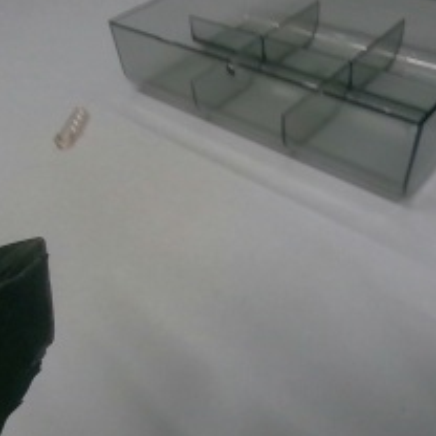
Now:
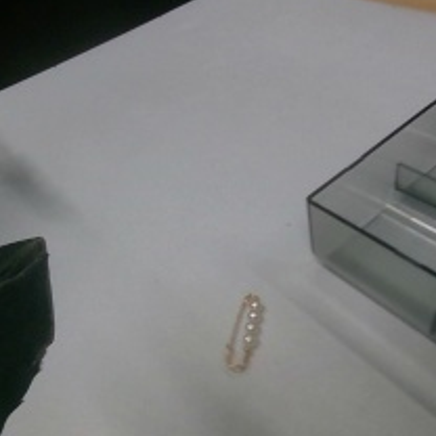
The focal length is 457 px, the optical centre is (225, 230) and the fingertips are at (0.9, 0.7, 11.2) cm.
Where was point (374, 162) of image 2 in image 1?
[169, 7]
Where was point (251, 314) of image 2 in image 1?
[77, 118]
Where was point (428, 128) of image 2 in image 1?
out of view
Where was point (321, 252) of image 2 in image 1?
[131, 72]
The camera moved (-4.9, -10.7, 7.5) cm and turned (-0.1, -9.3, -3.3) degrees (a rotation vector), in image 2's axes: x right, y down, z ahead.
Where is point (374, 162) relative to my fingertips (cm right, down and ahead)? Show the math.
Same point in image 1: (169, 7)
Lens distortion: small
Without the rotation = (169, 7) rotated by (0.1, 9.3, 3.3) degrees = (256, 6)
Disparity in y = 6 - 162 = -156 px
Pixels from centre = 6 - 230 = -224 px
Depth = (focal length · move down - pixels from centre · move ahead) / disparity = (457 · (-10.7) - (-224) · 7.5) / (-156) = (-4889.9 - (-1680)) / (-156) = -3209.9 / (-156) = 20.6 cm
Right of the camera = (x - centre x) · depth / focal length = (374 - 225) · 20.6 / 457 = 6.7 cm
Down from the camera = (y - centre y) · depth / focal length = (162 - 230) · 20.6 / 457 = -3.1 cm
From the fingertips = (right, down, depth) - fingertips = (6.7, -3.1, 20.6) - (0.9, 0.7, 11.2) = (5.8, -3.8, 9.4) cm
Between the fingers? no
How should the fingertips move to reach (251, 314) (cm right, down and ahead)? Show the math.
Same point in image 1: (77, 118)
Lens distortion: small
Without the rotation = (77, 118) rotated by (0.1, 9.3, 3.3) degrees = (162, 115)
Disparity in y = 115 - 314 = -199 px
Pixels from centre = 115 - 230 = -115 px
Depth = (focal length · move down - pixels from centre · move ahead) / disparity = (457 · (-10.7) - (-115) · 7.5) / (-199) = (-4889.9 - (-862.5)) / (-199) = -4027.4 / (-199) = 20.2 cm
Right of the camera = (x - centre x) · depth / focal length = (251 - 225) · 20.2 / 457 = 1.1 cm
Down from the camera = (y - centre y) · depth / focal length = (314 - 230) · 20.2 / 457 = 3.7 cm
From the fingertips = (right, down, depth) - fingertips = (1.1, 3.7, 20.2) - (0.9, 0.7, 11.2) = (0.2, 3.0, 9.0) cm
Between the fingers? no
